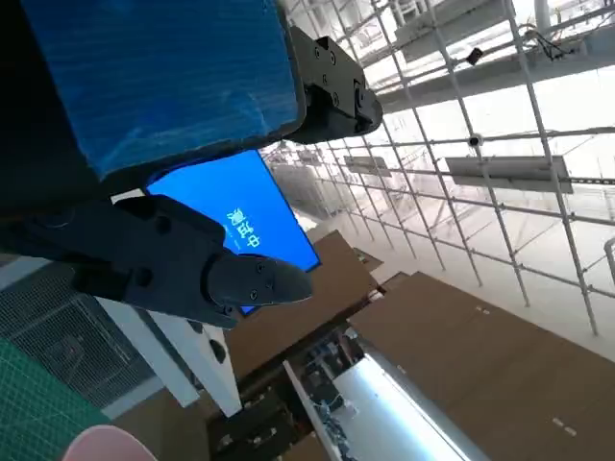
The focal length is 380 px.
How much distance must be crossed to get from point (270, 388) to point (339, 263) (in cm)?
114.3

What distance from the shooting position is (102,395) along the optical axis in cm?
102.4

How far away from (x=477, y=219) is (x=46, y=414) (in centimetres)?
400.2

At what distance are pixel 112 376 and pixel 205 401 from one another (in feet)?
6.668

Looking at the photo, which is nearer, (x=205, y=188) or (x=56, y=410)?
(x=56, y=410)

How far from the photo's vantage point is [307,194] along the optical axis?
5.539 meters

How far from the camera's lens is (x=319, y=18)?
4045mm

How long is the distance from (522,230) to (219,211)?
10.686 feet

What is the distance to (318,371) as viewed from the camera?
2928 millimetres

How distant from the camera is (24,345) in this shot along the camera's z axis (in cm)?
95.0

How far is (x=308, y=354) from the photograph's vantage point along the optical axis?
3030mm

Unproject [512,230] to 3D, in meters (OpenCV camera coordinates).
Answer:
(1.914, -0.019, 3.472)

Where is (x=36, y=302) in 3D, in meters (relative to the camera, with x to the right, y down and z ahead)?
(-0.685, 0.176, 0.949)

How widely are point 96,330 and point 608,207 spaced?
3.223 metres

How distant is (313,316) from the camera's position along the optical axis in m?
2.945

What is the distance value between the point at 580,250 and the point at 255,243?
9.721ft

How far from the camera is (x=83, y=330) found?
99.7 centimetres

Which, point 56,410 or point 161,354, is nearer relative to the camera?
point 56,410

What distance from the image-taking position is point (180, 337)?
91.1 centimetres

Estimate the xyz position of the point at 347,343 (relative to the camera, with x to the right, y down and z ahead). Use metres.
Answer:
(0.335, 0.899, 3.067)
